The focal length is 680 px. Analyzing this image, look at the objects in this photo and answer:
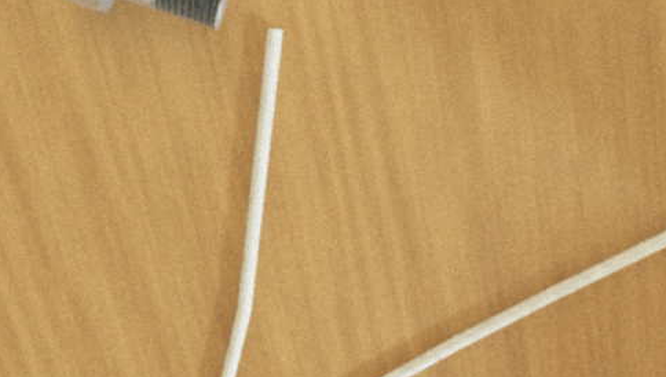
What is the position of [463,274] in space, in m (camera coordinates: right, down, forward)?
(0.029, 0.019, 0.154)

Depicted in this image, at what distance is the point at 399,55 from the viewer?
0.143 m

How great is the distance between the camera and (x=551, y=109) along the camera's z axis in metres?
0.148

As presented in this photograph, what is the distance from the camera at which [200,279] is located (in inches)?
5.90

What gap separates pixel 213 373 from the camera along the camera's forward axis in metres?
0.154

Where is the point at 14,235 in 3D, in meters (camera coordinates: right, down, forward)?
(-0.070, 0.010, 0.145)

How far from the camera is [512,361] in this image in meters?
0.159

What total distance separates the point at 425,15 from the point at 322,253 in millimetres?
54

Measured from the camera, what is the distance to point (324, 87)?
144 mm

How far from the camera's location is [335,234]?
15.0cm

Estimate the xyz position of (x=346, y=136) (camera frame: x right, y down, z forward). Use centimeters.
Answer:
(0.3, -1.1, 14.6)

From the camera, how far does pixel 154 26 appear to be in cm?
13.9

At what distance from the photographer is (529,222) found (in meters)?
0.152
